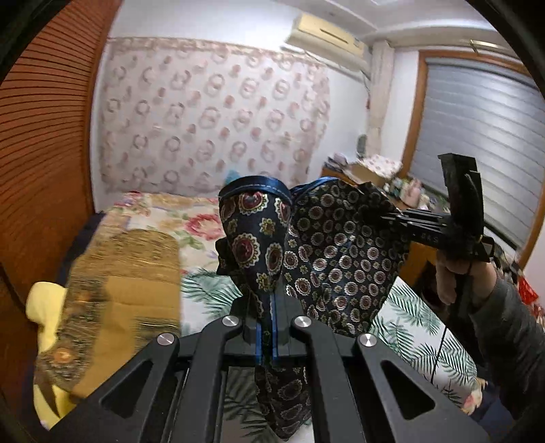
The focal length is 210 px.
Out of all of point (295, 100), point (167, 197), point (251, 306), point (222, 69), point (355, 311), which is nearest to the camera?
point (251, 306)

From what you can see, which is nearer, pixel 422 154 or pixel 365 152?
pixel 422 154

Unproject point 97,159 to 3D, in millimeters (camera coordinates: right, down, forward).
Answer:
(-1562, -645, 1389)

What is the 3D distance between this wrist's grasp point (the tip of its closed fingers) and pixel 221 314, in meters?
0.200

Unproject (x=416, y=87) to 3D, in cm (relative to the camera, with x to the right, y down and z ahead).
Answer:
(137.9, -130.7, 121.6)

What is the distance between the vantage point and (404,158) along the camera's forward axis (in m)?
1.541

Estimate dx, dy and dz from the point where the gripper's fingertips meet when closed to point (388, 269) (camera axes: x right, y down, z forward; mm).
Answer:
(117, 4, 46)

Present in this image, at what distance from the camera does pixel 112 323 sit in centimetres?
18.0

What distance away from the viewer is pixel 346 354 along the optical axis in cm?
6.2

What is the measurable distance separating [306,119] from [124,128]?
1.675 meters

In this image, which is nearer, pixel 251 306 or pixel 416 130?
pixel 251 306

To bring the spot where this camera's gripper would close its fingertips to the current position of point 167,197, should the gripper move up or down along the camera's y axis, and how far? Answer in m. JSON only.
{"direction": "up", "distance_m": 0.227}

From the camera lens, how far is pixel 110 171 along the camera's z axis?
1490 mm

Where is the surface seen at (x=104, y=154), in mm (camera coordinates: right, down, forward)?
(-1477, -682, 1396)

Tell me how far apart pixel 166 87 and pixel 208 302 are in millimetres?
1793

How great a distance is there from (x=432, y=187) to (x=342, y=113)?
116.0 cm

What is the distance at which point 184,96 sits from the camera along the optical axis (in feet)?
4.599

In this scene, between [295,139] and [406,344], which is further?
[295,139]

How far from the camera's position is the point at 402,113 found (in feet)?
4.767

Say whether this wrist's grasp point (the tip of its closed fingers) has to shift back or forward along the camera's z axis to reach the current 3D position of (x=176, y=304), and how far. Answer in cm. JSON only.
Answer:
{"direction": "forward", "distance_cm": 10.0}

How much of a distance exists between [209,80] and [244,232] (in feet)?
6.099

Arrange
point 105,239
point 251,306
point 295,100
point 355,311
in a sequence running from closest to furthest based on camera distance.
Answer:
1. point 251,306
2. point 355,311
3. point 105,239
4. point 295,100

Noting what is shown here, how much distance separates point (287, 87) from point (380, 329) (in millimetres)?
1946

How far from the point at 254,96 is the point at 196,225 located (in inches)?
51.89

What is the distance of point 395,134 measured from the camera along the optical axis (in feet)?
5.189

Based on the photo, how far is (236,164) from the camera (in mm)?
1844

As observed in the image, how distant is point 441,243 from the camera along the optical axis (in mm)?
159
